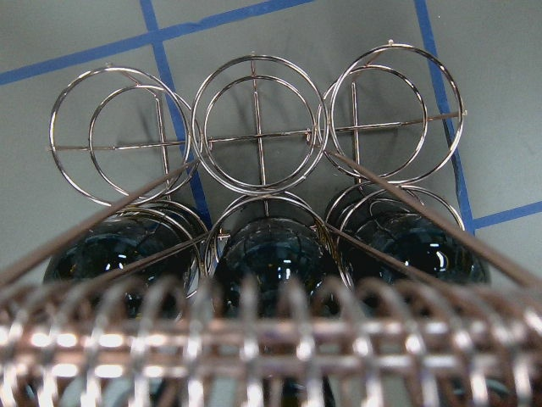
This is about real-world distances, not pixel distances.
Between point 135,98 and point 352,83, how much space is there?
19.4cm

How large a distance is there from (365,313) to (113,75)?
0.290m

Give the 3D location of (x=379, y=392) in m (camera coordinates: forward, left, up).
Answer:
(0.139, -0.037, -0.068)

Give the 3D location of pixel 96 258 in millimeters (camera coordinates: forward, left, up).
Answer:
(195, 90, -29)

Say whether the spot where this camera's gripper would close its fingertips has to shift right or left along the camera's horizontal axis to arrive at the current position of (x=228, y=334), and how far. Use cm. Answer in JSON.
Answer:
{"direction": "left", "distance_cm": 2.5}

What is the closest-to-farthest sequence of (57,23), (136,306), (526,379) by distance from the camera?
1. (526,379)
2. (136,306)
3. (57,23)

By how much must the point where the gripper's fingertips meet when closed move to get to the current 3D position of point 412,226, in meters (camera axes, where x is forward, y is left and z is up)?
(0.049, -0.062, 0.046)

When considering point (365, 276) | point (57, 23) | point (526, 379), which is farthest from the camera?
point (57, 23)

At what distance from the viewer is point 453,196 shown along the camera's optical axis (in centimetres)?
36.7

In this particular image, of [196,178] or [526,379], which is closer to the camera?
[526,379]

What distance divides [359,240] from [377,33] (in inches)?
8.31

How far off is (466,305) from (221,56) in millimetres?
285

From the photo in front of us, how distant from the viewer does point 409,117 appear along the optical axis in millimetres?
358

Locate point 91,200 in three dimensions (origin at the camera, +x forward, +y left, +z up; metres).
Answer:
(0.356, 0.168, 0.000)

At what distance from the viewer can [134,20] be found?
13.45 inches

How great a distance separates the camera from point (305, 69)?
350 millimetres

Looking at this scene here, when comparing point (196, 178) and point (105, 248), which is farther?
point (196, 178)

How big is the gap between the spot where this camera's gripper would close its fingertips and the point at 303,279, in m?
0.045

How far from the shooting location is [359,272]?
0.747 feet

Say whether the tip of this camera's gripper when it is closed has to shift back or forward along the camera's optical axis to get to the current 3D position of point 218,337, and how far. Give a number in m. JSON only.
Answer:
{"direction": "back", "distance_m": 0.047}

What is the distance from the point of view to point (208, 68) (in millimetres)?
347

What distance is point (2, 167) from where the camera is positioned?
351 mm

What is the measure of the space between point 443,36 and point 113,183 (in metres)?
0.326

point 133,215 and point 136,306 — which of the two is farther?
point 133,215

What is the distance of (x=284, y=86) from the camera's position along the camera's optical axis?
0.351m

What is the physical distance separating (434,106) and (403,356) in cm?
30.5

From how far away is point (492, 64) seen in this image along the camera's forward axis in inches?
13.97
